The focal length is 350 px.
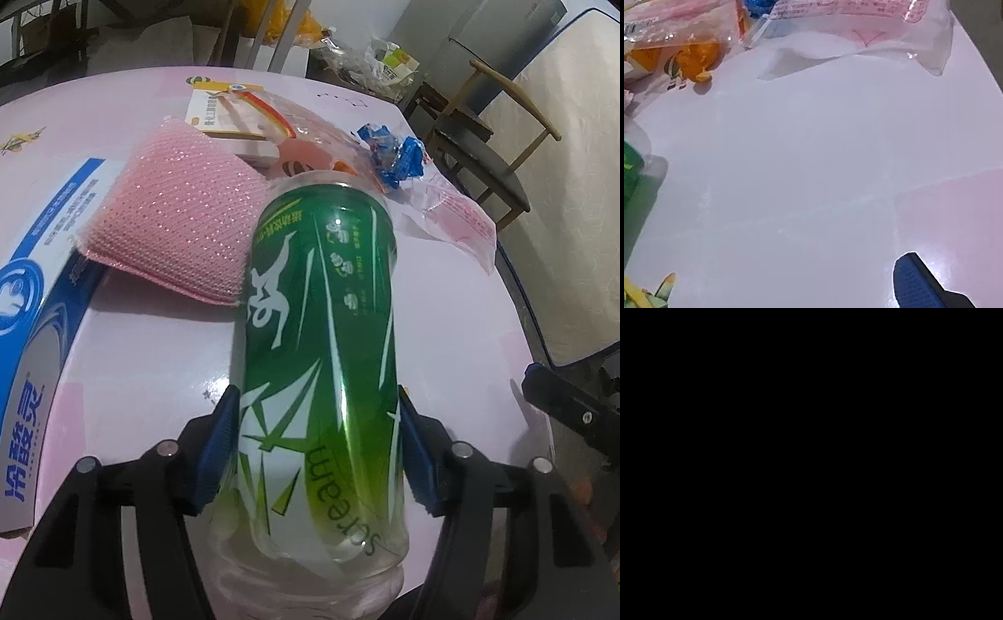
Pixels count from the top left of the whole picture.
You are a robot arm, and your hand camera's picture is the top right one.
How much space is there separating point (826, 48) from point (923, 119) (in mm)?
84

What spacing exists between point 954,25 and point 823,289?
0.170 meters

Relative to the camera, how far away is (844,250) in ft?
0.490

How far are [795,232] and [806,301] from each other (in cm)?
3.3

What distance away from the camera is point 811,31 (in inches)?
9.01

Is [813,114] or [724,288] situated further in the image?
[813,114]

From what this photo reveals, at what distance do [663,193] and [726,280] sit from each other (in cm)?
7.6

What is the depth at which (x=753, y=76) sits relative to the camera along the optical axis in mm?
228

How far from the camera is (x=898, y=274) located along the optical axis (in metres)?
0.113

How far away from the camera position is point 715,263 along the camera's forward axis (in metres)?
0.164

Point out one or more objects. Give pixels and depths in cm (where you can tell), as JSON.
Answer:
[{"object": "pink-and-white glossy table", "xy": [802, 189], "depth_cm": 17.2}, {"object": "orange-printed clear packet", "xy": [654, 42]}]

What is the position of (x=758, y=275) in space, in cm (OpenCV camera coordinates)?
(-2.5, 5.6, 15.5)

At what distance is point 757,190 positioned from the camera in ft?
0.591

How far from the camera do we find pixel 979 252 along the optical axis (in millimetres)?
130

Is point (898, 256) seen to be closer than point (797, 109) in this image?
Yes

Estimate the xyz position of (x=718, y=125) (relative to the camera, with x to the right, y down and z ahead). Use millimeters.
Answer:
(-60, -18, 215)

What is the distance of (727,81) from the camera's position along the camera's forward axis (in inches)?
9.27
